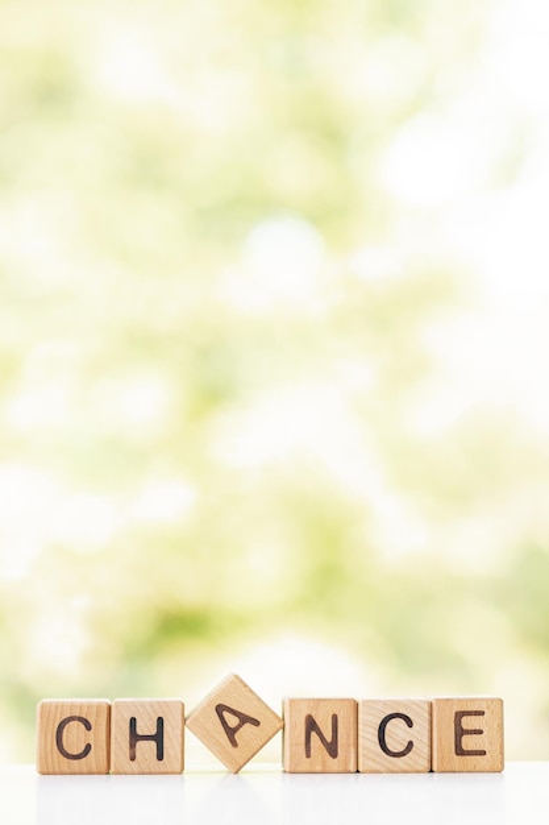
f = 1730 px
the diamond-oriented cube at pixel (x=233, y=722) width across = 2.5 cm.
real length of the wooden block row at pixel (x=258, y=722) = 15.5 cm.
the diamond-oriented cube at pixel (x=233, y=722) distance from the wooden block row at pixel (x=258, y=722) = 0.8 cm.
